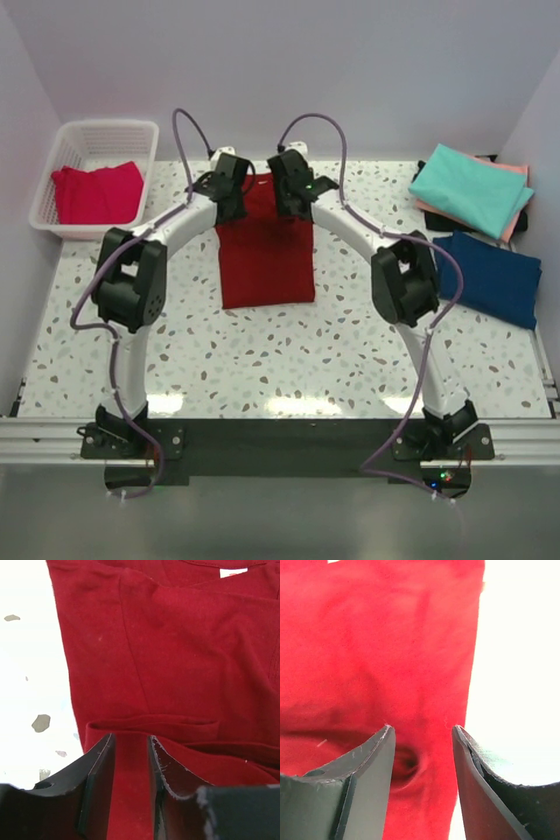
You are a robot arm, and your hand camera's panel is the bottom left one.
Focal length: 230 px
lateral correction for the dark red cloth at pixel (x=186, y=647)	5 cm to the right.
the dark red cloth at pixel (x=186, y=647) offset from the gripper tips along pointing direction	9 cm.
